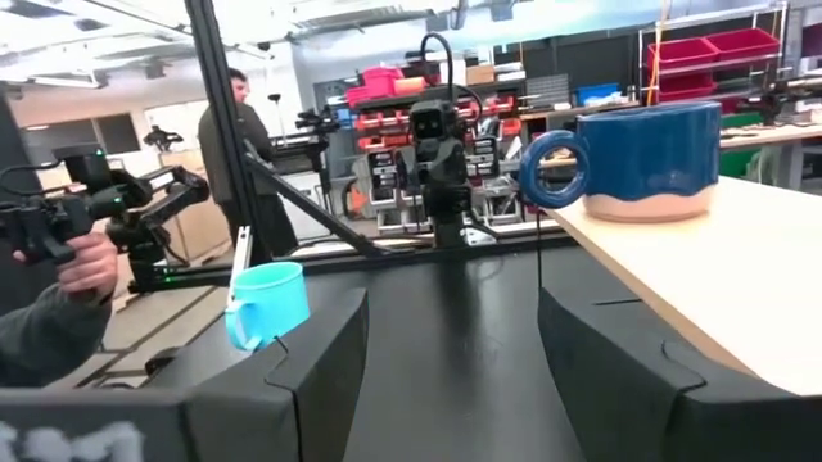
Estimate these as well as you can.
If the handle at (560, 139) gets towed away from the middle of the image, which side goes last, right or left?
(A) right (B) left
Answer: (B) left
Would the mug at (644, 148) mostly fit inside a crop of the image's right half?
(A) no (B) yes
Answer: (B) yes
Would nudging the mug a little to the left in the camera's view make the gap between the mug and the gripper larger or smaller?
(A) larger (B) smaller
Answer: (B) smaller
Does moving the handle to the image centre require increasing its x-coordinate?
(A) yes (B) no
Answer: (B) no
